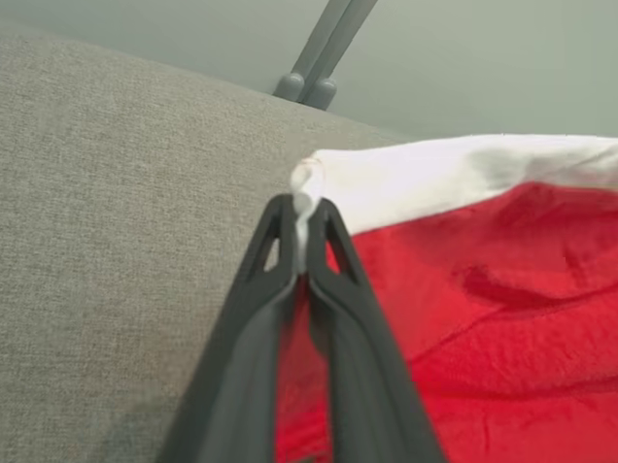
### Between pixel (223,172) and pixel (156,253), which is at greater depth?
Pixel (223,172) is deeper.

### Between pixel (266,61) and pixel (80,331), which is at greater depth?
Pixel (266,61) is deeper.

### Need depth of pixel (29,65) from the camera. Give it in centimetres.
26.7 cm.

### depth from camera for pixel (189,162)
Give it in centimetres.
It's about 27.5 cm away.

